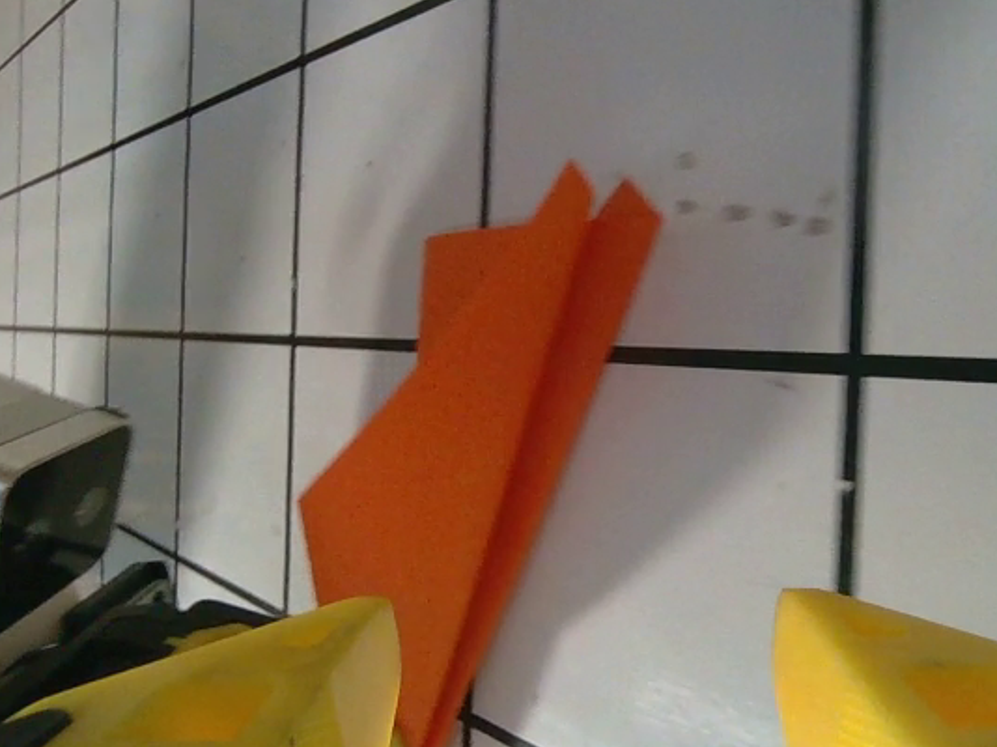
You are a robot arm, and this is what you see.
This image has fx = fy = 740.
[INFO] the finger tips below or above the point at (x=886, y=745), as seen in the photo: above
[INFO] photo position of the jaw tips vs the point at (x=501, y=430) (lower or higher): lower
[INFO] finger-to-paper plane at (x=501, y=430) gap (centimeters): 8
